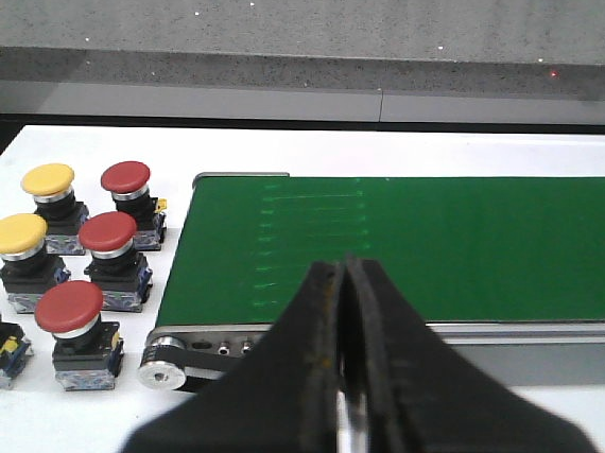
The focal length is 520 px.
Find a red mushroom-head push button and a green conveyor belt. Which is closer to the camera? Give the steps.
Red mushroom-head push button: at (67, 312), depth ≈ 31.5 cm
Green conveyor belt: at (474, 248), depth ≈ 37.8 cm
Comparison: 31.5 < 37.8
Closer: red mushroom-head push button
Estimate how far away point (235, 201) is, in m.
0.41
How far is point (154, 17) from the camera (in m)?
0.63
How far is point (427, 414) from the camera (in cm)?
6.0
